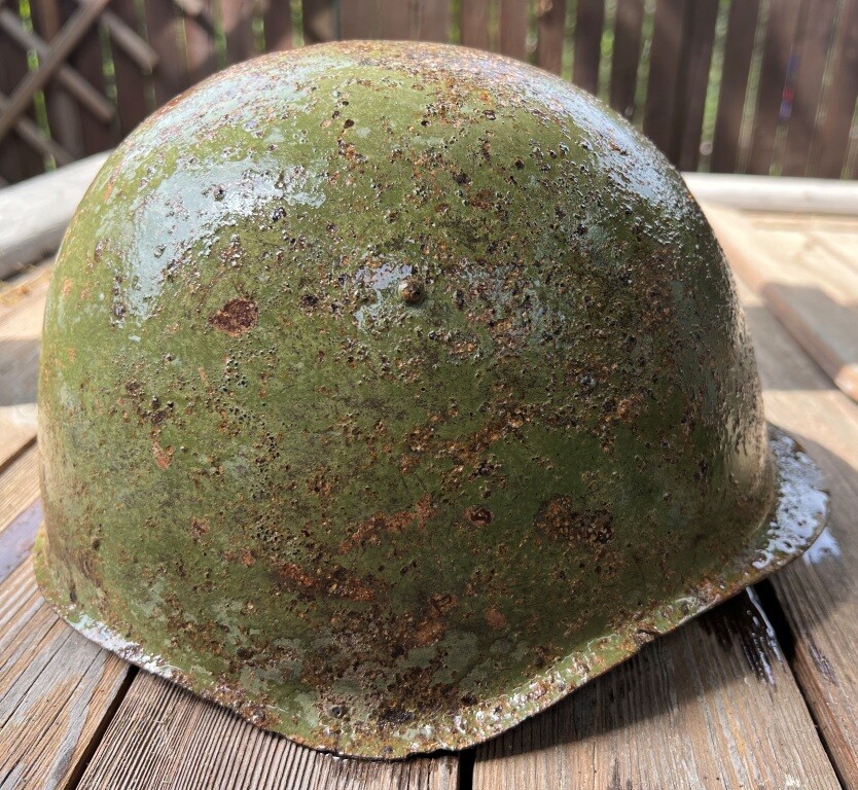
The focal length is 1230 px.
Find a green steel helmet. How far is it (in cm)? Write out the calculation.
Position in the image: (400, 400)
Opposite edges: (42, 351), (814, 468)
Span in the image = √((814 − 42)² + (468 − 351)²) = 781 px
Real span ≈ 27.0 cm
Distance = focal length × real span ÷ span in the image = 1230 × 27.0 ÷ 781 = 42.5 cm
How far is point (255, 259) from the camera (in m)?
0.41
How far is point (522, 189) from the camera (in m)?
0.42
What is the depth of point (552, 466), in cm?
41.9
